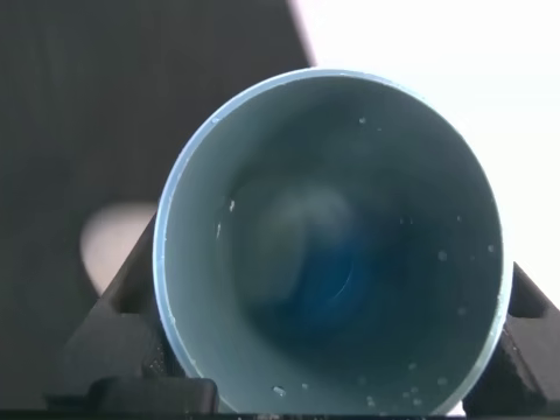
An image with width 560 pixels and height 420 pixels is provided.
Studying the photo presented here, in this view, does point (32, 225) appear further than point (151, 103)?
No

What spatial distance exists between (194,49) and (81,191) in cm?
14.7

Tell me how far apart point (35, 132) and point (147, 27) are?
113 millimetres

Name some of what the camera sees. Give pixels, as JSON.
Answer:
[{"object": "teal cup", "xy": [329, 245]}]

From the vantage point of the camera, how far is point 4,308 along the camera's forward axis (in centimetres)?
24.6

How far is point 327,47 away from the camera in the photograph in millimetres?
443

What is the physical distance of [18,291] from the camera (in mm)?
250

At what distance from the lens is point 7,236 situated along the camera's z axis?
0.791ft

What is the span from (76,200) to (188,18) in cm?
16.9

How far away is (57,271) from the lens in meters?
0.266

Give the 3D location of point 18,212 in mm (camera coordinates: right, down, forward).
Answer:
(-168, 2, 243)

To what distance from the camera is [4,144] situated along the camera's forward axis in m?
0.233

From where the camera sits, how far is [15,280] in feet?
0.814

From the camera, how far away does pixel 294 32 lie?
40.1cm

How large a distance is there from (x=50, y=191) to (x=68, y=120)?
0.049 meters

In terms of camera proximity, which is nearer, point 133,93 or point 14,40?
point 14,40

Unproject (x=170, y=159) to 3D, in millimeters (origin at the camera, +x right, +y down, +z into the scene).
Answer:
(-91, -42, 317)
